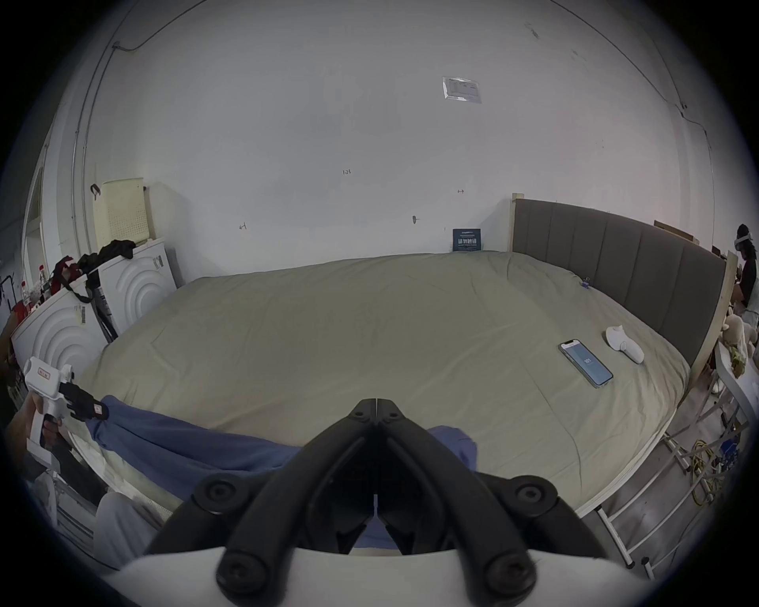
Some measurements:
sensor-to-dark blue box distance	118 cm
